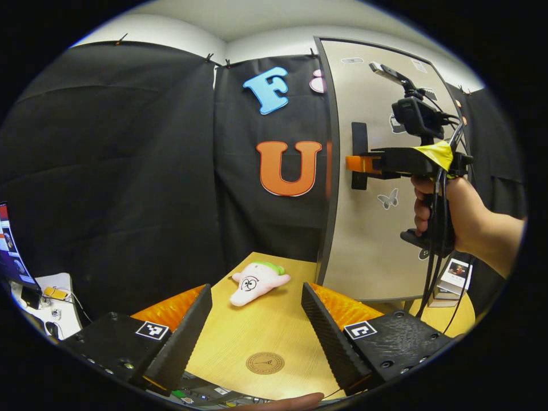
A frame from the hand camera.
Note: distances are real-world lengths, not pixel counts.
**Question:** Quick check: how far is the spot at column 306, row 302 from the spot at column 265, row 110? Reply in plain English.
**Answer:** About 96.9cm apart.

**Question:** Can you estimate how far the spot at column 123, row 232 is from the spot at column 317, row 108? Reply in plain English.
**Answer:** roughly 105.9cm

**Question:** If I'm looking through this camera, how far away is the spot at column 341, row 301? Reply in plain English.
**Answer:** It's roughly 10.6cm from the lens.

